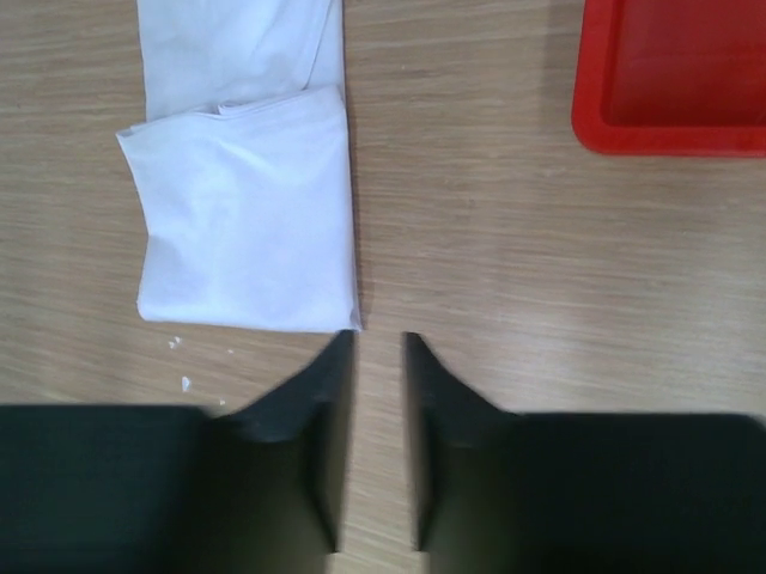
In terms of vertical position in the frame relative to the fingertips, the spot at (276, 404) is further down.
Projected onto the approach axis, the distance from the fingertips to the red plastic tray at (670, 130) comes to 116 mm.
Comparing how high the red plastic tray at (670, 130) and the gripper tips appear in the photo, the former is higher.
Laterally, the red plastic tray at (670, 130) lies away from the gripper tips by 137 mm to the right.
